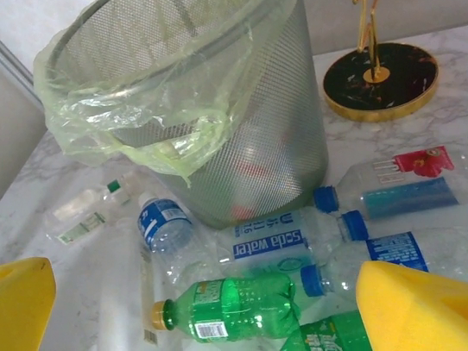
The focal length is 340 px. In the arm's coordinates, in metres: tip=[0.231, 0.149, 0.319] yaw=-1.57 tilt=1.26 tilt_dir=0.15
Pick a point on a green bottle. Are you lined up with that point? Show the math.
Green bottle: at (231, 308)
Where the gripper would land if it went straight down: below the image
Error right in the image: about -0.082 m
Error up in the image: about 0.086 m
Image right, in the arm's axes = (cos(yaw), sin(yaw)) = (cos(-1.57), sin(-1.57)) = (0.001, -1.000)
Image up, in the arm's axes = (-sin(yaw), cos(yaw)) = (1.000, 0.001)
Move = error right * image right + error up * image up = -0.082 * (0.001, -1.000) + 0.086 * (1.000, 0.001) = (0.086, 0.082) m
Goal = tip + move = (0.231, 0.149) + (0.086, 0.082) = (0.317, 0.231) m
Length of the move = sqrt(0.086^2 + 0.082^2) = 0.119 m
Lined up (within 0.02 m)? 0.119 >= 0.02, so no
